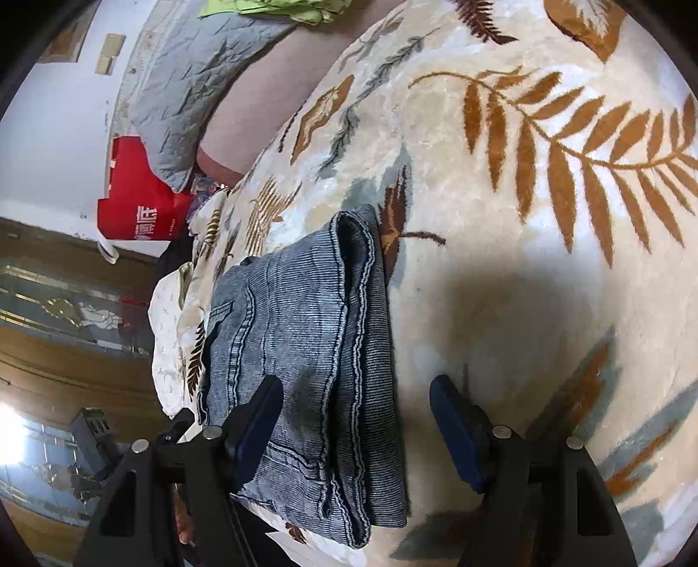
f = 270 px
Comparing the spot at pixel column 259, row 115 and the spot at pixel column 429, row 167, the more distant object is the spot at pixel column 259, row 115.
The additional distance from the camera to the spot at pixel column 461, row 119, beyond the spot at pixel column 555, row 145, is 0.031 metres.
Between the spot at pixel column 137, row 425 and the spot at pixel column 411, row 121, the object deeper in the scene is the spot at pixel column 137, row 425.
